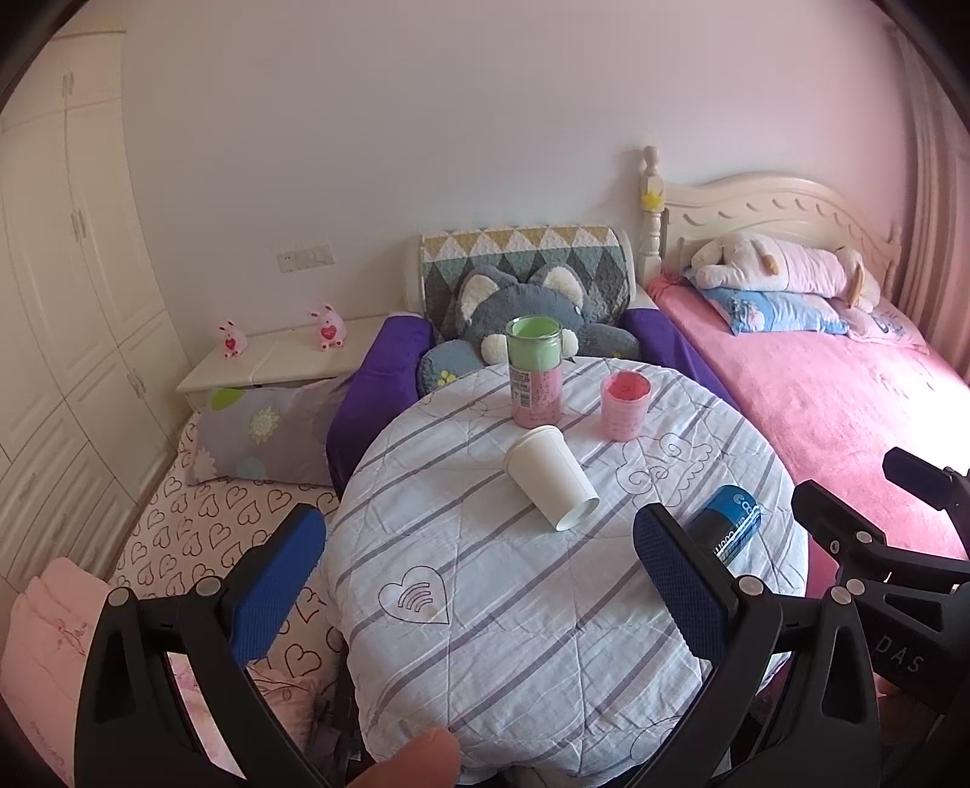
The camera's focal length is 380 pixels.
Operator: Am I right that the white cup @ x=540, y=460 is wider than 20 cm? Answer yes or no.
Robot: No
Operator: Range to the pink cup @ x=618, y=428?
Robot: 44 cm
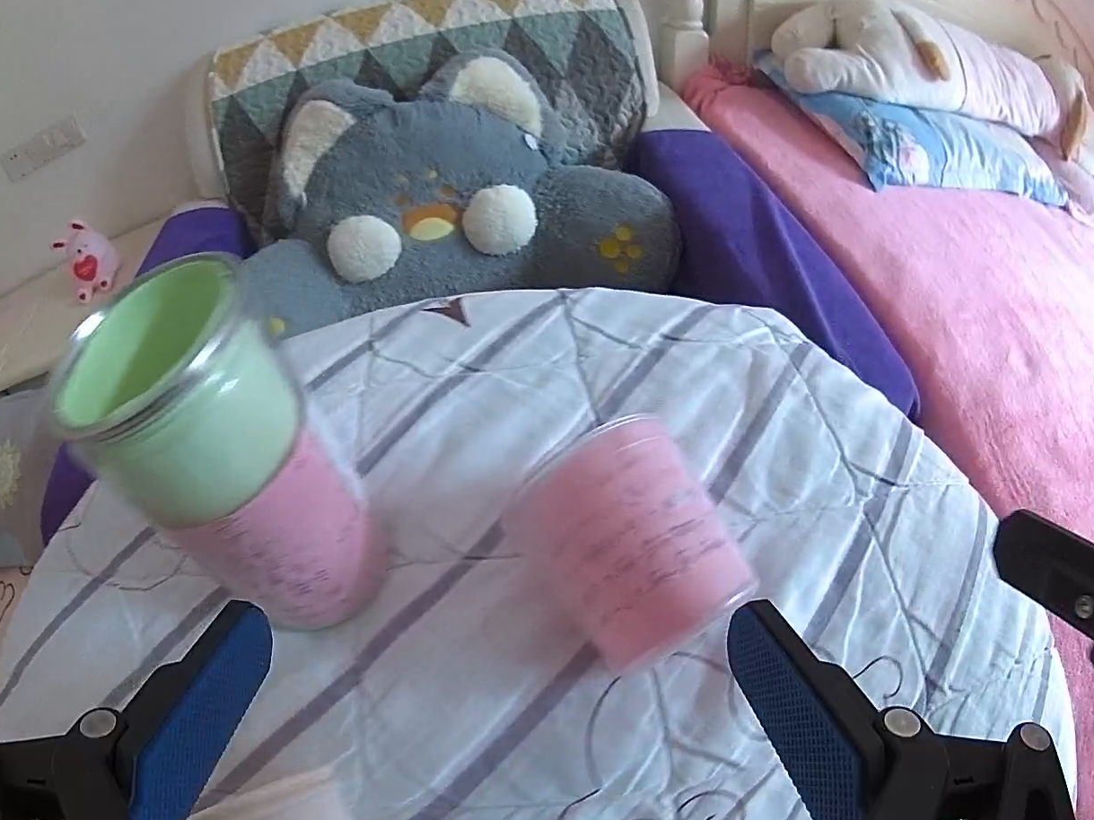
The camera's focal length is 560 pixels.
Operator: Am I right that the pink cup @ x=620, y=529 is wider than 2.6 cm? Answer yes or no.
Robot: Yes
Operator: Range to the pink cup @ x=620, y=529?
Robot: 16 cm
